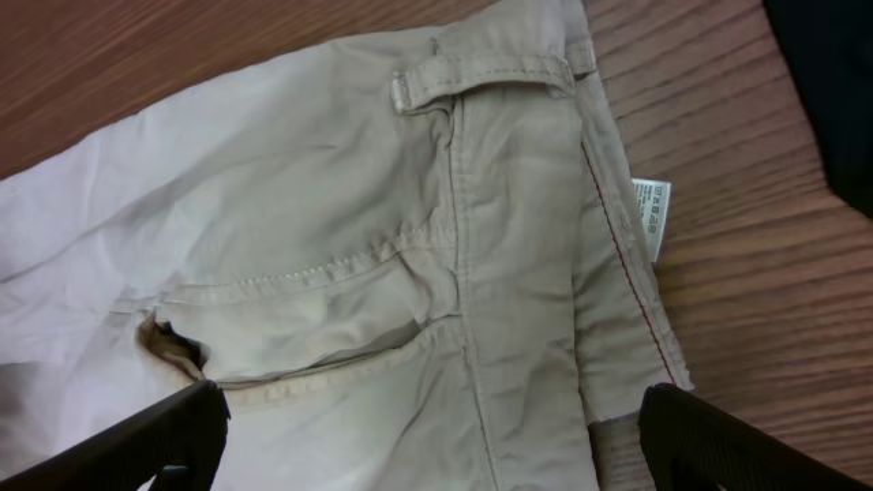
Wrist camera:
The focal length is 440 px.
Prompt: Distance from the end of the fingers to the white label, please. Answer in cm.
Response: 15.1

